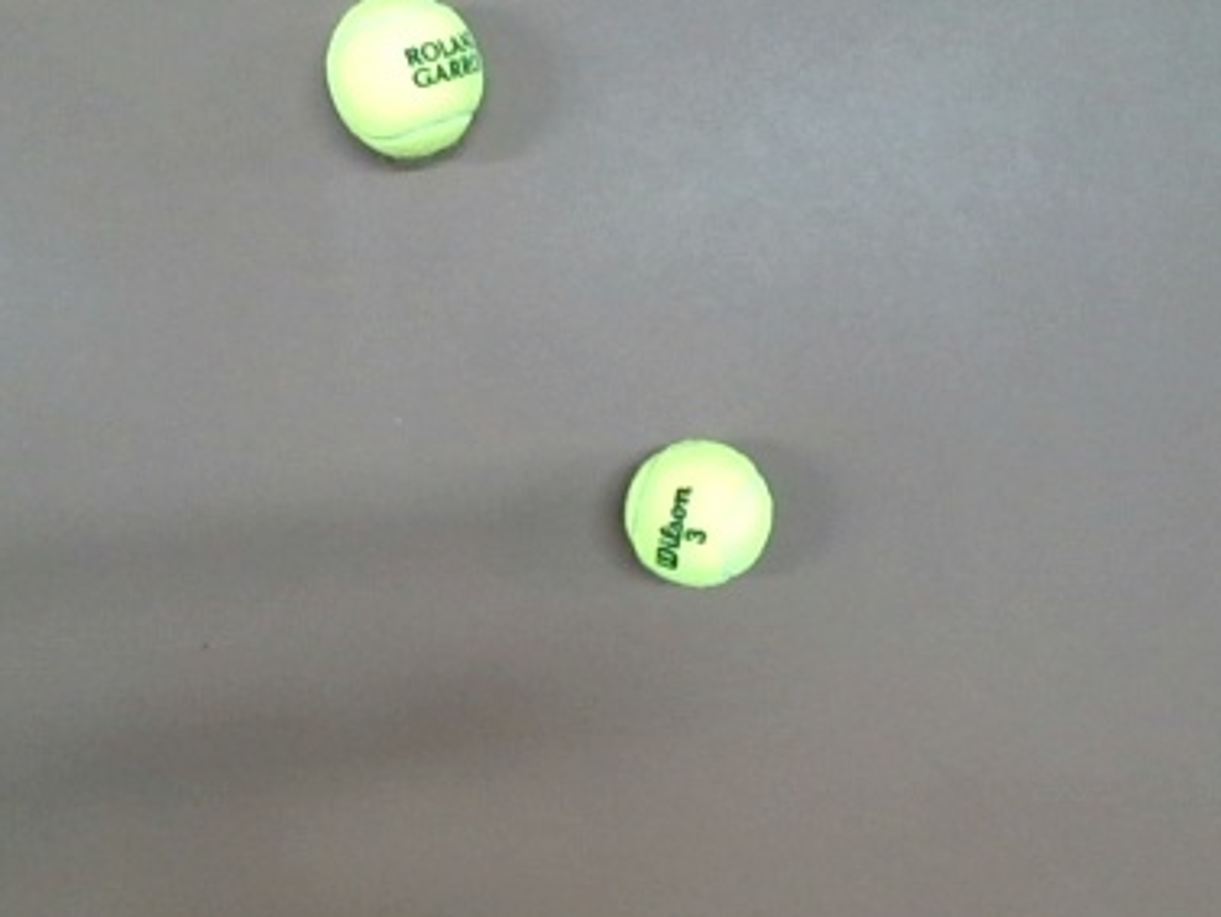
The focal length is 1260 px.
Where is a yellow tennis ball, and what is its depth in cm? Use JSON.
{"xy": [406, 59], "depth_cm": 52.7}
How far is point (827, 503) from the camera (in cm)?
62.3
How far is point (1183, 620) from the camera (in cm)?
63.3
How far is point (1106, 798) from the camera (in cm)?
65.2
